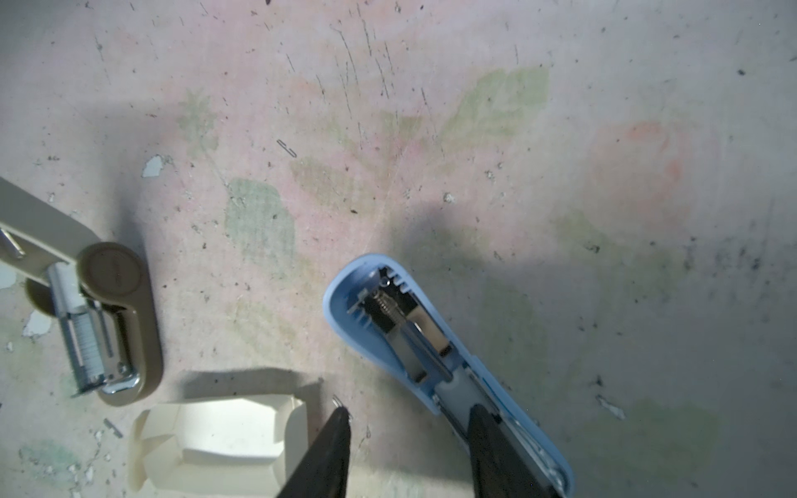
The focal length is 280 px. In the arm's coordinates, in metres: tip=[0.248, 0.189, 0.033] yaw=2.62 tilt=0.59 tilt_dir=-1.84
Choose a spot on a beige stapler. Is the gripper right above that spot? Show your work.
Beige stapler: pixel (87, 284)
Going straight down, the gripper lands at: (411, 396)
Error right in the image: about -0.127 m
Error up in the image: about 0.044 m
Image right, in the arm's axes = (cos(yaw), sin(yaw)) = (cos(2.62), sin(2.62)) = (-0.867, 0.498)
Image up, in the arm's axes = (-sin(yaw), cos(yaw)) = (-0.498, -0.867)
Move = error right * image right + error up * image up = -0.127 * (-0.867, 0.498) + 0.044 * (-0.498, -0.867) = (0.088, -0.101) m
Target = tip + move = (0.248, 0.189) + (0.088, -0.101) = (0.336, 0.088) m
Length of the move = sqrt(0.088^2 + (-0.101)^2) = 0.134 m
Lined up (within 0.02 m)? 0.134 >= 0.02, so no
